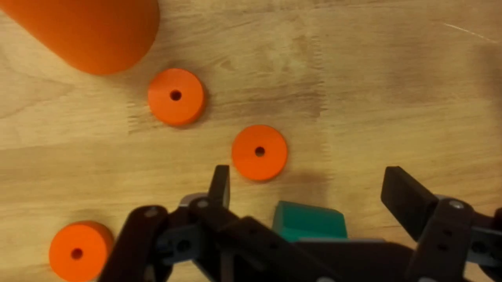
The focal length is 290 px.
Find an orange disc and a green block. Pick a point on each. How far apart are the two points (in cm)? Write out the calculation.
Orange disc: pixel (259, 146), depth ≈ 18.8 cm
Green block: pixel (302, 220), depth ≈ 17.3 cm
Offset across the image ≈ 5.2 cm
Depth offset = 18.8 − 17.3 = 1.5 cm
Total distance = √(offset across the image² + depth offset²) = √(5.2² + 1.5²) = 5.4 cm
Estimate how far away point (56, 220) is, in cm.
18.9
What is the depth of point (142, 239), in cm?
9.3
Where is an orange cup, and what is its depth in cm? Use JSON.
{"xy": [98, 32], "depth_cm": 15.3}
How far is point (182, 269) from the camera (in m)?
0.192
